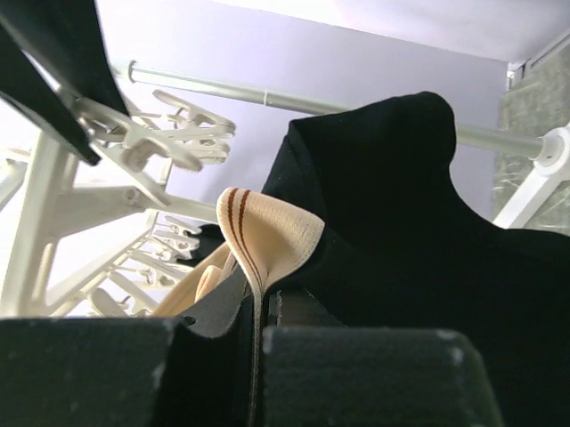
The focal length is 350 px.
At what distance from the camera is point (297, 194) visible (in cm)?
13.4

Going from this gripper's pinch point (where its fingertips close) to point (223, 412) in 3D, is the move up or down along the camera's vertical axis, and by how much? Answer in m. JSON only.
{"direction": "down", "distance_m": 0.016}

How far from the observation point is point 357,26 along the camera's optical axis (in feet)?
1.879

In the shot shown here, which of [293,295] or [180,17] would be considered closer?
[293,295]

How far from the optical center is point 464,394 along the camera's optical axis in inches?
1.18

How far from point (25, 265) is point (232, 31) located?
54.2 cm

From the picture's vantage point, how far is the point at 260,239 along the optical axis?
4.30 inches

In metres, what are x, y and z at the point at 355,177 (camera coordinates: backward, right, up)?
(-0.174, 0.036, 0.019)

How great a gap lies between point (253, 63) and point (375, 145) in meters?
0.465

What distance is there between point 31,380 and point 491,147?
1.521 feet

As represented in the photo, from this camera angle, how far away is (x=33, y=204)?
0.146 m

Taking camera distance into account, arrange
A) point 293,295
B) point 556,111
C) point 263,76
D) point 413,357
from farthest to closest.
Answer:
point 263,76 > point 556,111 > point 293,295 > point 413,357

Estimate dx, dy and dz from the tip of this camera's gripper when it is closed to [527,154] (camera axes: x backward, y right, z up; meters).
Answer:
(-0.250, 0.289, 0.089)

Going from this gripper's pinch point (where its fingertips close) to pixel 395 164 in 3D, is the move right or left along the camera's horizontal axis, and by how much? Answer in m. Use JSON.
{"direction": "right", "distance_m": 0.063}

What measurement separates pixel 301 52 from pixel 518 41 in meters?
0.340

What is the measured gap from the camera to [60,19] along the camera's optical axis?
110mm

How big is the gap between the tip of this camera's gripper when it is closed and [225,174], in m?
0.424

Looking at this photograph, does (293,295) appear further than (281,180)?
No

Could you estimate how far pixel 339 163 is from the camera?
0.171 metres

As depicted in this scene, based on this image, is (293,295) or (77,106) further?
(77,106)

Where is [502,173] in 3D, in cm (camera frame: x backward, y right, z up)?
(-53.1, 33.7, 6.6)

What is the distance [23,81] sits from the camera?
107 millimetres

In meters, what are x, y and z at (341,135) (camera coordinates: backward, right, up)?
(-0.170, 0.028, 0.039)

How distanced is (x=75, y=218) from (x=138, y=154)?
0.060 metres

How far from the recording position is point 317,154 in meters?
0.166

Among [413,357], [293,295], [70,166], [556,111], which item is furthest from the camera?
[556,111]
